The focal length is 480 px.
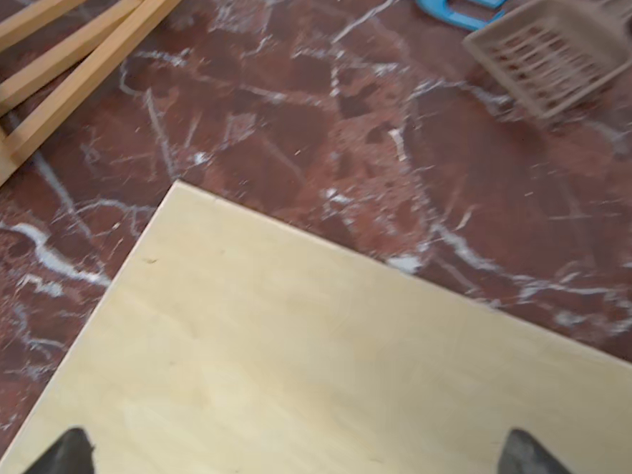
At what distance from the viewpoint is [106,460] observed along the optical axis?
0.287m

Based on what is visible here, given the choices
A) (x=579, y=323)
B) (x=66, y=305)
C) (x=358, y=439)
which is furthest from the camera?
(x=66, y=305)

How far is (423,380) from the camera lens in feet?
0.952

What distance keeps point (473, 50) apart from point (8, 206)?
0.381 metres

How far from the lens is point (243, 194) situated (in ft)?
1.171

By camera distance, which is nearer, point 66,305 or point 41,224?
point 66,305

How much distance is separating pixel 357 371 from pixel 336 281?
0.176 ft

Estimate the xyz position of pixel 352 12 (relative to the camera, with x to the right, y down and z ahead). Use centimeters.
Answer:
(3.3, -19.3, 42.5)

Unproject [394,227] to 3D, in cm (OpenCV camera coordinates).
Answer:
(5.3, -0.8, 33.6)

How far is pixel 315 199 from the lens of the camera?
351 mm

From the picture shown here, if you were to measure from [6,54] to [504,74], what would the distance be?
45.7 centimetres

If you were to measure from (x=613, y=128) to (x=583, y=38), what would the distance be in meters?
0.077

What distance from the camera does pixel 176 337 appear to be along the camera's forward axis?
311 millimetres

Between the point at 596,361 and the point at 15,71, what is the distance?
51.4 centimetres

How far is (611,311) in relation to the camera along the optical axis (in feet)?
0.996

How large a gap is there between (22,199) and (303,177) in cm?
22.5

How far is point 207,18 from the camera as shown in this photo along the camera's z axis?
1.436 ft

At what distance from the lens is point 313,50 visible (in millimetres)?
410

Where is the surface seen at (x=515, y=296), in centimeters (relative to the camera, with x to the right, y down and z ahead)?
(12.2, 3.2, 31.2)

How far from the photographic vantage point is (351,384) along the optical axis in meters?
0.292

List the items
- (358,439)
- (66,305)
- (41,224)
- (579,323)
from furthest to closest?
(41,224), (66,305), (579,323), (358,439)

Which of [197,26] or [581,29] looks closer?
[581,29]
